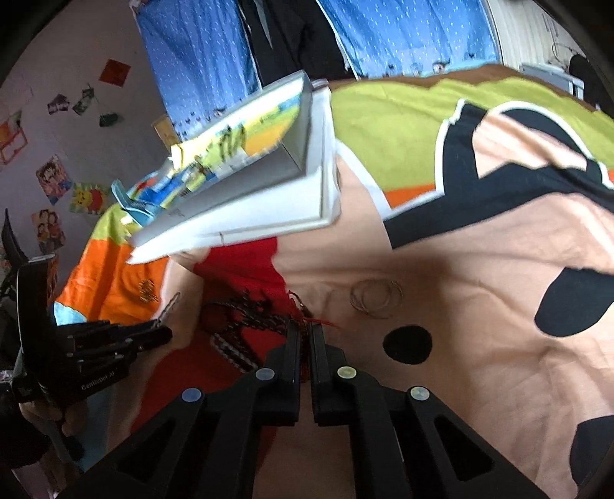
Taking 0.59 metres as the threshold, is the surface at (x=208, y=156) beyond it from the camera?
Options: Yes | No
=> No
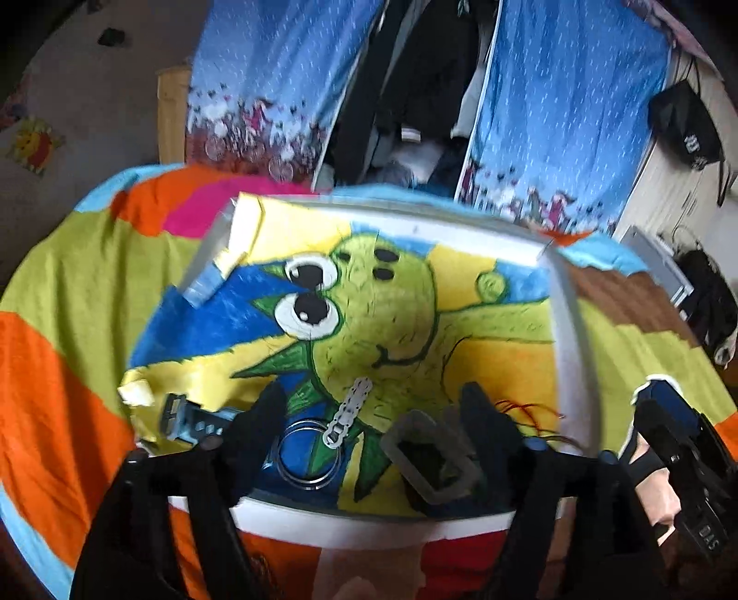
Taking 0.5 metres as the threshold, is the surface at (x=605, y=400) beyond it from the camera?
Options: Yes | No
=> No
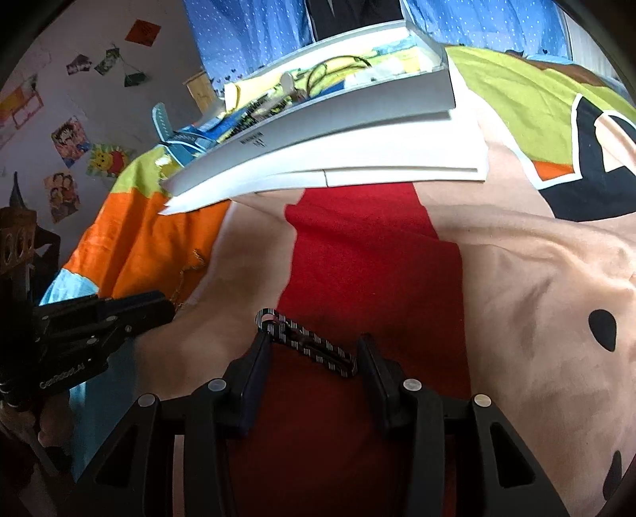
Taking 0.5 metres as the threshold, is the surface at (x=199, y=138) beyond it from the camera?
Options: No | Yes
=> No
